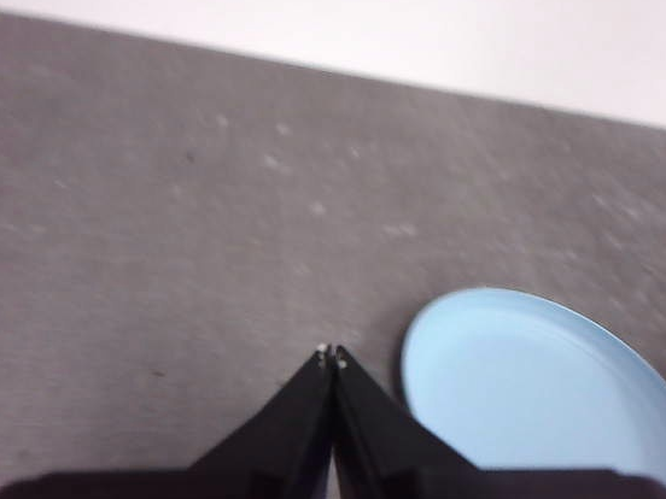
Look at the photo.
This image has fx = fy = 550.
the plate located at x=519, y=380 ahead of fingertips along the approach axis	21.8 centimetres
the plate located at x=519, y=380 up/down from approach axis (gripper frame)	down by 14.8 centimetres
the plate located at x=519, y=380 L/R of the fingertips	right
